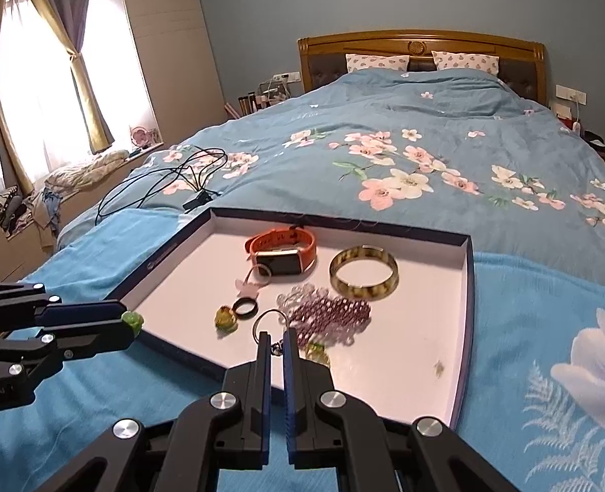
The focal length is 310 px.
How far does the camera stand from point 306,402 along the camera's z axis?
80mm

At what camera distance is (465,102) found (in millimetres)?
1282

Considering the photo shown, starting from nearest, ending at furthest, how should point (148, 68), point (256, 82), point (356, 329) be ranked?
point (356, 329) < point (148, 68) < point (256, 82)

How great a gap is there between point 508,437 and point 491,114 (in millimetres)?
1547

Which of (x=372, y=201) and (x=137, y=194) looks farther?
(x=137, y=194)

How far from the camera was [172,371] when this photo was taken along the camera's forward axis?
0.21 metres

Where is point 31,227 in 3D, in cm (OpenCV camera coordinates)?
(-172.8, -15.5, 143.2)

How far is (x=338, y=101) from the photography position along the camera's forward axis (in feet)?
4.75

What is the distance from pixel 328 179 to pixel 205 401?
527 mm

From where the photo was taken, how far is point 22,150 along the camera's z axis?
1.52 m

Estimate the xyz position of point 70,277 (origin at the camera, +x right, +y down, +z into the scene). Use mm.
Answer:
(-324, 40, 346)

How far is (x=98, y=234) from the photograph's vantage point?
1.447 feet

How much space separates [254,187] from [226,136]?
2.298ft

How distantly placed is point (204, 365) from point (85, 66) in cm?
271.0

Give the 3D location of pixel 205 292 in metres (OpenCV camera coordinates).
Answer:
(-0.093, 0.045, 0.288)

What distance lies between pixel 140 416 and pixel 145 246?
25.8cm

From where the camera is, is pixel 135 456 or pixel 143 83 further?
pixel 143 83

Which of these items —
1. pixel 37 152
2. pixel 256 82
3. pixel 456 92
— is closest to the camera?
pixel 456 92

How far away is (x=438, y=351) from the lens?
20.0 cm

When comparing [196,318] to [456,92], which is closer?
[196,318]

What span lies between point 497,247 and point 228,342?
385 millimetres

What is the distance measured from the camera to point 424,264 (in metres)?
0.28

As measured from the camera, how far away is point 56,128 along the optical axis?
5.697ft
